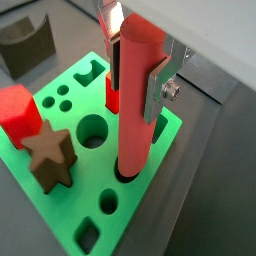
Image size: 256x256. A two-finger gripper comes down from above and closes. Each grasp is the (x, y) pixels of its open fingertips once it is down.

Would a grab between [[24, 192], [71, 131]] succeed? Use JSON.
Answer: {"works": true}

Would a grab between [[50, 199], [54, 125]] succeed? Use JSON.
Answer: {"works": true}

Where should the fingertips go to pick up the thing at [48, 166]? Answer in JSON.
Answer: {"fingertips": [[26, 181], [80, 141]]}

